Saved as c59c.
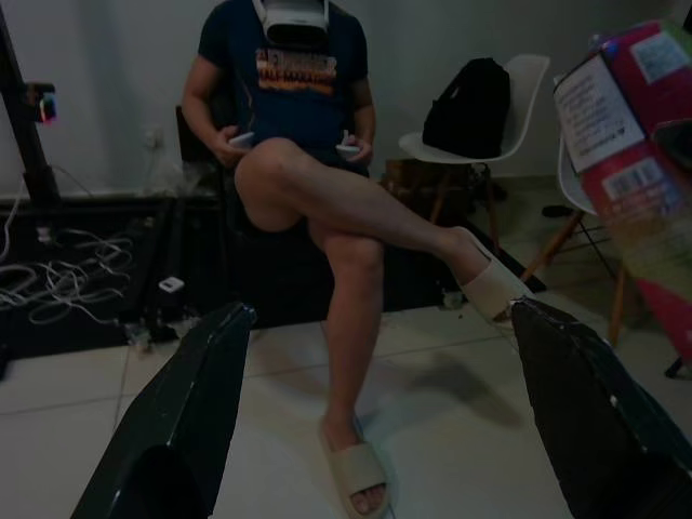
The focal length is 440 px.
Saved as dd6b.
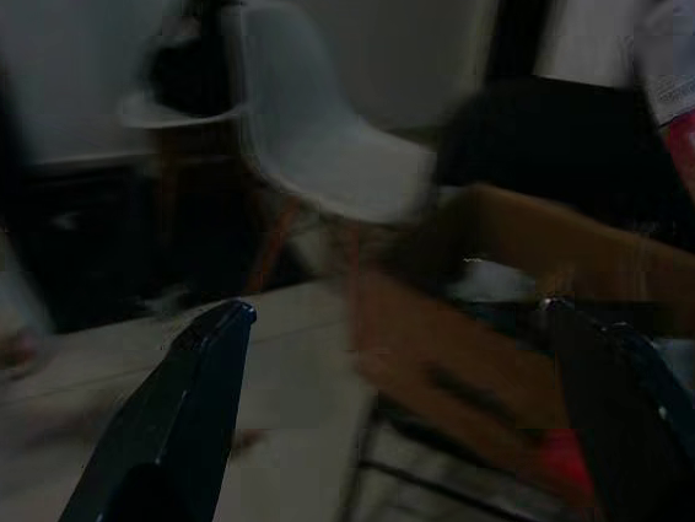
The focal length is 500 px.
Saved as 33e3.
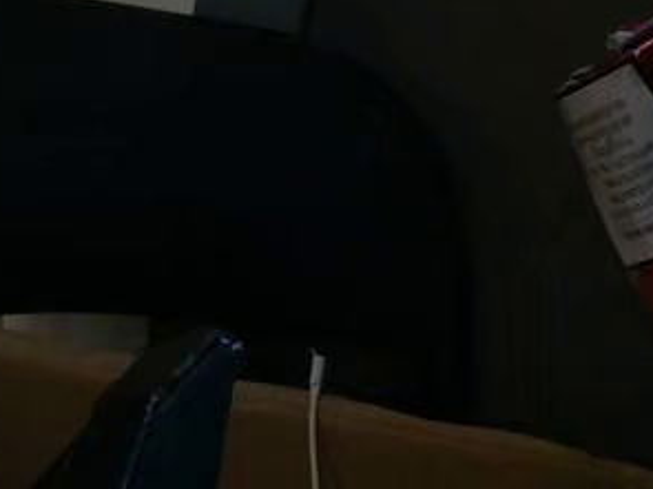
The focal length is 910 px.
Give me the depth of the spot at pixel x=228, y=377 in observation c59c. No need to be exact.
9 cm from the camera.
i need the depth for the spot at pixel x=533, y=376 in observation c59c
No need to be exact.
Looks like 10 cm.
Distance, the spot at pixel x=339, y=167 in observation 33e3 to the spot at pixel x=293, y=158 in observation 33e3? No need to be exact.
Looks like 3 cm.
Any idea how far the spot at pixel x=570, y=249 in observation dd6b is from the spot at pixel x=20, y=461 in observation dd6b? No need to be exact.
Best guess: 102 cm.
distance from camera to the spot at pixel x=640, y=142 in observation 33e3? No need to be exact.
It's 20 cm away.
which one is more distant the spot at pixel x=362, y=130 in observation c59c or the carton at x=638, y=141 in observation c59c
The more distant is the spot at pixel x=362, y=130 in observation c59c.
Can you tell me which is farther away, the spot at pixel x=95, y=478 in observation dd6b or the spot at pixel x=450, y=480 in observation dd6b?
the spot at pixel x=450, y=480 in observation dd6b
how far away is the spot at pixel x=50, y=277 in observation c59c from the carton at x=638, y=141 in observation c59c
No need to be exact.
That's roughly 163 cm.
